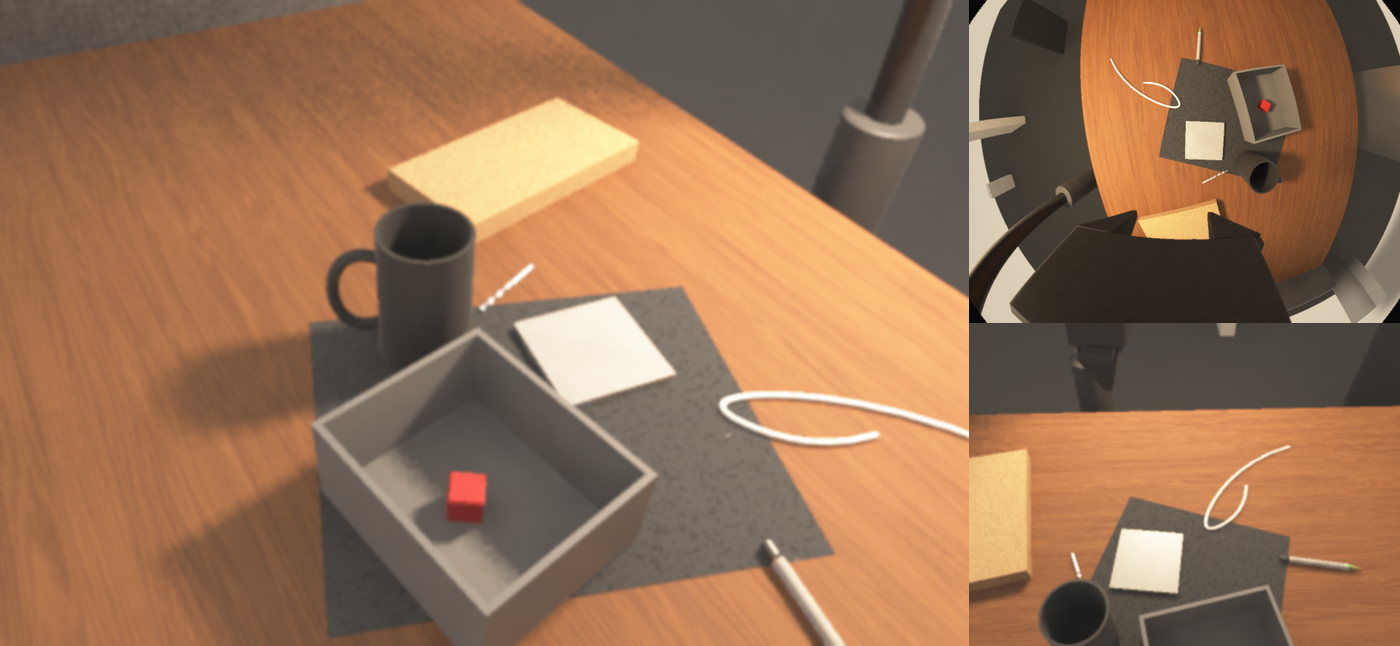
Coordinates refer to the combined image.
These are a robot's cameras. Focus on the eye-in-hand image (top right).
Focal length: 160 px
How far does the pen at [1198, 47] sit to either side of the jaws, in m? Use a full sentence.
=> To line the gripper up with the pen at [1198, 47], it needs to move 0.034 meters to the right.
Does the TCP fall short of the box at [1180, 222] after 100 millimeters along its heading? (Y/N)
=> Y
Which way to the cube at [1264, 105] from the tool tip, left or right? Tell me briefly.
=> The cube at [1264, 105] lies to the gripper's right.
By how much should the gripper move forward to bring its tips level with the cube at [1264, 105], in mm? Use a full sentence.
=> The approach-axis offset between the TCP and the cube at [1264, 105] is 259 millimeters.
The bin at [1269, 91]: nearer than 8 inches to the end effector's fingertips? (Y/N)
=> N
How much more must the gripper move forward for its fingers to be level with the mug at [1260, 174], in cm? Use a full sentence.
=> Counting only the direction the gripper points, the mug at [1260, 174] is ahead of the jaw tips by 25.4 centimeters.
